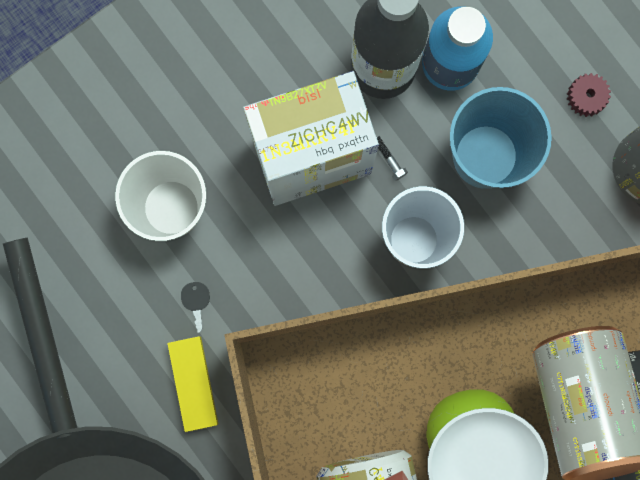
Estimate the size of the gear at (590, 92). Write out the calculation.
Real span ~ 3.5 cm
Edges: (574, 109), (602, 81)
Span in pixels = sqrt((602 - 574)**2 + (109 - 81)**2) = 40 px
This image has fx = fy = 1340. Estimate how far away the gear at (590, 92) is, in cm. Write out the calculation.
Distance = focal length * real span / span in pixels = 1340 * 3.5 / 40 = 117.2 cm
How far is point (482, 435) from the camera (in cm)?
110.1
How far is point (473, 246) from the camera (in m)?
1.204
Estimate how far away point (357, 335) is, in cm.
119.3
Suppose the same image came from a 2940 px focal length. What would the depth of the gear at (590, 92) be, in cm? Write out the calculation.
Distance = focal length * real span / span in pixels = 2940 * 3.5 / 40 = 257.2 cm
